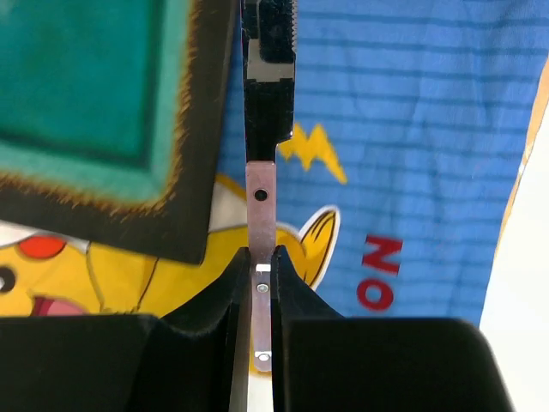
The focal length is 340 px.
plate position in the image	(x=103, y=94)
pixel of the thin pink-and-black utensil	(x=261, y=189)
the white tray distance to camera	not in frame
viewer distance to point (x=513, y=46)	14.9 centimetres
